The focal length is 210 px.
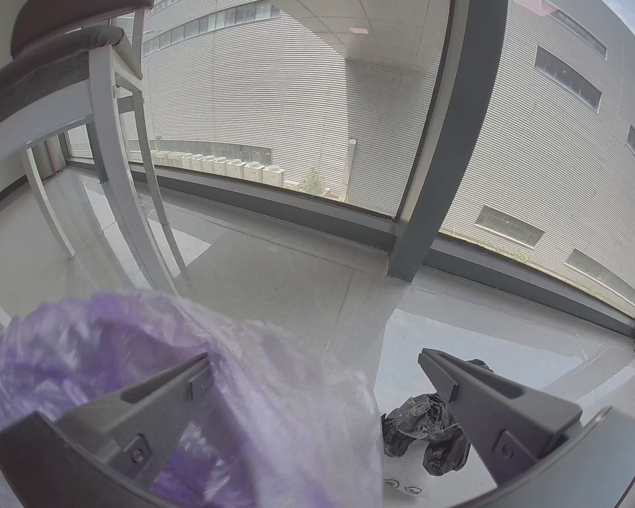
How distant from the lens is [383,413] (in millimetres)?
238

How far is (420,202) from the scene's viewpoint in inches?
13.48

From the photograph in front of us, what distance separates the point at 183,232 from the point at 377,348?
54.3 centimetres

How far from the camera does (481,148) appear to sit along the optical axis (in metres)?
0.368

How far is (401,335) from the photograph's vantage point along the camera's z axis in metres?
0.333

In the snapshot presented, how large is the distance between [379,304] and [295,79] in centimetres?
55.1

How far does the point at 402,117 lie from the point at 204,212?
594 millimetres

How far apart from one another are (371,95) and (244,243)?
1.478 feet

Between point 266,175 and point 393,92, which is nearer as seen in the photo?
point 393,92

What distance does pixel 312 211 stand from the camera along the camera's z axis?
54.0 centimetres

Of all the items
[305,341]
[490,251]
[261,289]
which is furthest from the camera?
[490,251]

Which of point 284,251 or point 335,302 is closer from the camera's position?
point 335,302

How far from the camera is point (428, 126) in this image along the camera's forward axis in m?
0.369

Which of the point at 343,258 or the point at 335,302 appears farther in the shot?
the point at 343,258

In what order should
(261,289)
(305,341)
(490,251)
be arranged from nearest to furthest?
(305,341) < (261,289) < (490,251)

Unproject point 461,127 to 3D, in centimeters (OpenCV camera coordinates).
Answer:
(21.1, -18.5, 23.9)

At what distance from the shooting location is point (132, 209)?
197 millimetres

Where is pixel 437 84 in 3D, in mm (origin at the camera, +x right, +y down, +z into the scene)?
(241, -342, 310)

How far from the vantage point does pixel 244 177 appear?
649 mm

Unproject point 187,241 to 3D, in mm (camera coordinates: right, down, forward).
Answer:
(-331, -30, 480)

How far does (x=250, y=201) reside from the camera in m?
0.590

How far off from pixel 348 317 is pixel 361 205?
1.058ft

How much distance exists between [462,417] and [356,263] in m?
0.411
